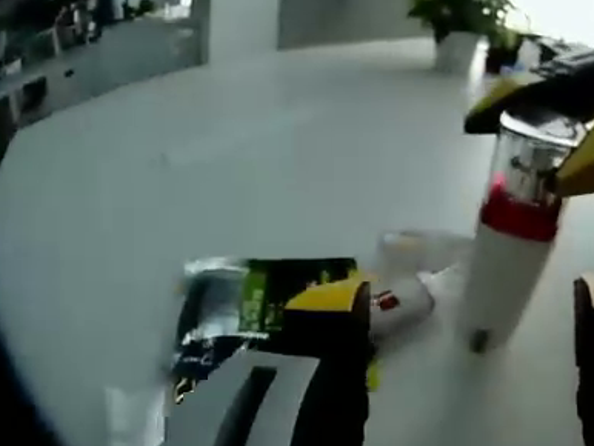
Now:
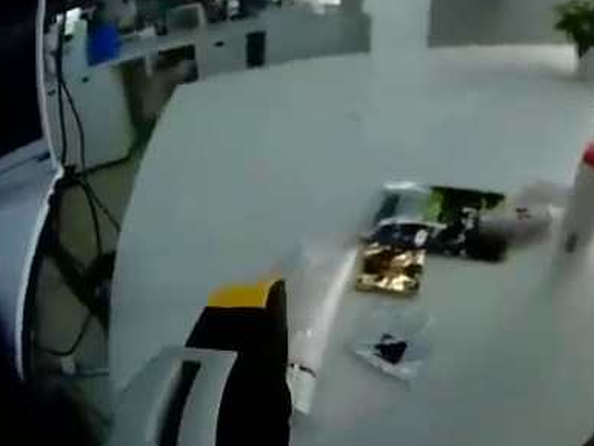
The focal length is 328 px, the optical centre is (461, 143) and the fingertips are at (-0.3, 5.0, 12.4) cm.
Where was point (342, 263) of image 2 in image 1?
[145, 426]
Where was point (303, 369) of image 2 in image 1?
out of view
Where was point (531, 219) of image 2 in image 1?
[400, 305]
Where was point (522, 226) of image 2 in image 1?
[390, 320]
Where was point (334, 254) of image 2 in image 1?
[138, 406]
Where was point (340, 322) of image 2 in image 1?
out of view
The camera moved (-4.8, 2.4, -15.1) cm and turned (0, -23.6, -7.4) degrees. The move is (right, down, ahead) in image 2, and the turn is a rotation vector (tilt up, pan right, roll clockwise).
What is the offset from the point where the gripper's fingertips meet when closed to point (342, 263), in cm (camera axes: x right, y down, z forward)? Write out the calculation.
Match in image 1: (145, 426)
Lens distortion: too large to triangulate
Estimated depth ≈ 28.0 cm
Right of the camera ≈ -11.2 cm
Down from the camera ≈ 11.3 cm
Offset = (right, down, depth) − fingertips = (-11.2, 11.3, 28.0) − (-0.3, 5.0, 12.4) = (-10.9, 6.3, 15.6) cm
Between the fingers? no
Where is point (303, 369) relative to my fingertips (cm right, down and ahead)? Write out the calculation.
Match in image 1: out of view, so can't triangulate
Estimated depth ≈ 16.5 cm
Right of the camera ≈ -10.8 cm
Down from the camera ≈ 15.5 cm
Offset = (right, down, depth) − fingertips = (-10.8, 15.5, 16.5) − (-0.3, 5.0, 12.4) = (-10.5, 10.5, 4.1) cm
Between the fingers? no
